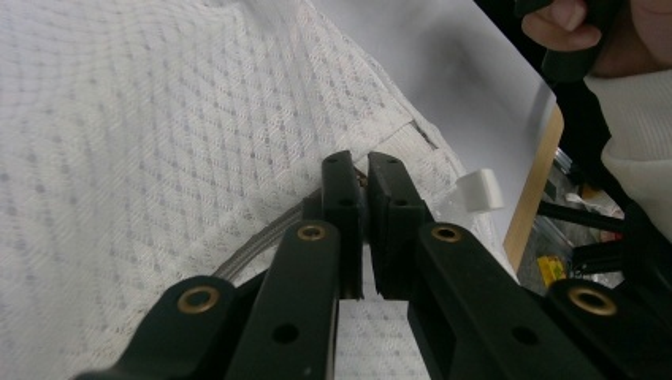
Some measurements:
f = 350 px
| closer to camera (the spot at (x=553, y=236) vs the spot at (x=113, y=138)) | The spot at (x=113, y=138). |
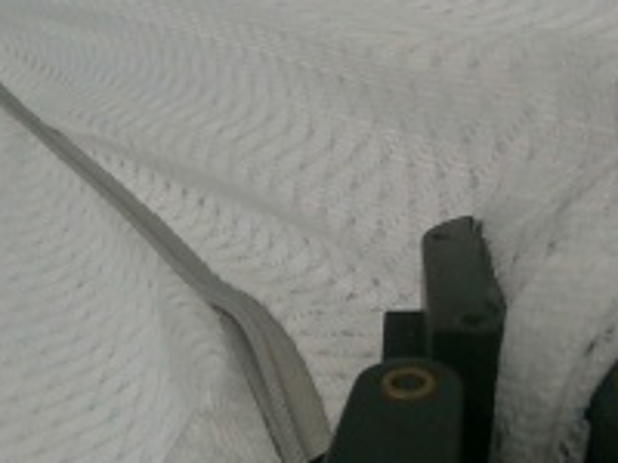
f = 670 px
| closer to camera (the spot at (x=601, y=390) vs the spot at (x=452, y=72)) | The spot at (x=601, y=390). |
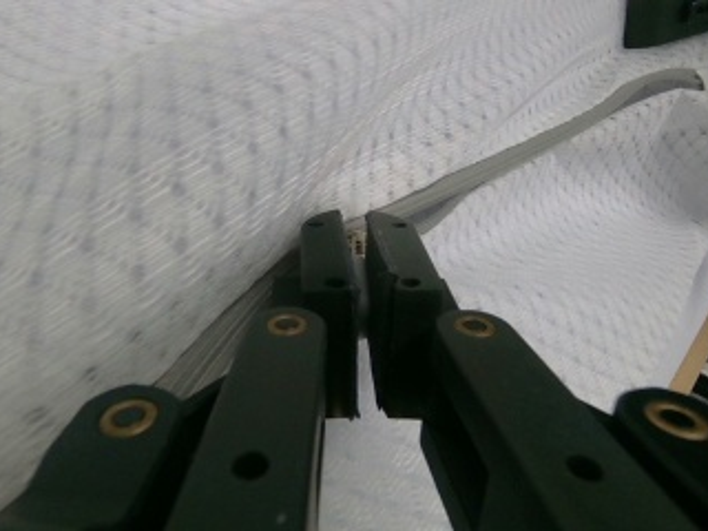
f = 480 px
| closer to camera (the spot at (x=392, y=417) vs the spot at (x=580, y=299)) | The spot at (x=392, y=417). |
